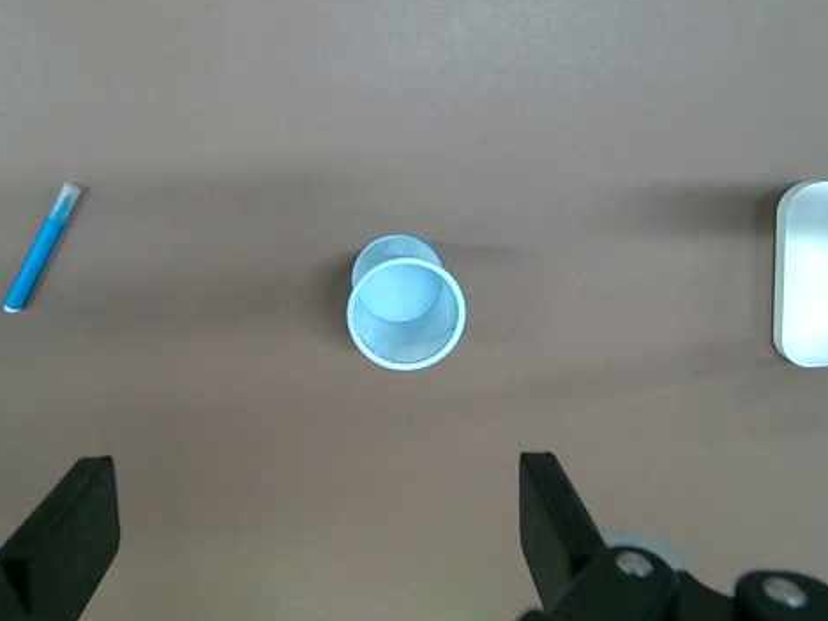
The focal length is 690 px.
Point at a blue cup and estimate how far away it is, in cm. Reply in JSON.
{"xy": [405, 302], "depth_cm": 61.1}
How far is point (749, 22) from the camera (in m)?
0.57
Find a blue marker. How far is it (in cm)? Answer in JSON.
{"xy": [39, 251], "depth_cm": 60.1}
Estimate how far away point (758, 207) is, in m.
0.60
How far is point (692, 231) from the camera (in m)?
0.60
